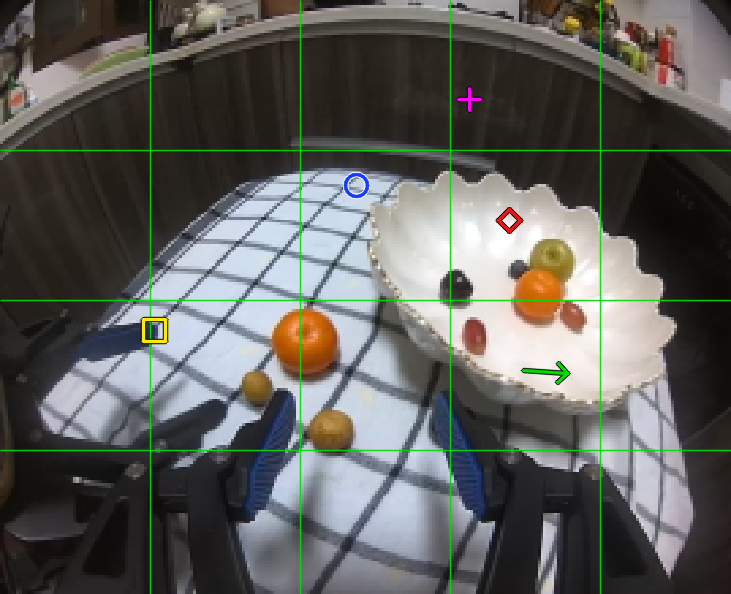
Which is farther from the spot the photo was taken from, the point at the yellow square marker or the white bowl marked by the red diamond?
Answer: The more distant is the white bowl marked by the red diamond.
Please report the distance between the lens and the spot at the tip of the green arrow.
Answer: Around 7.6 in.
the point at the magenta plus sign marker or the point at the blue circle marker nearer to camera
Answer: The point at the blue circle marker is closer.
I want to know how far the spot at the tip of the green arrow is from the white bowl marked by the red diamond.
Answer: ~7.6 in
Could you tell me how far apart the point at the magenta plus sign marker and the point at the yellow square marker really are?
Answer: Around 30.4 in, point to point.
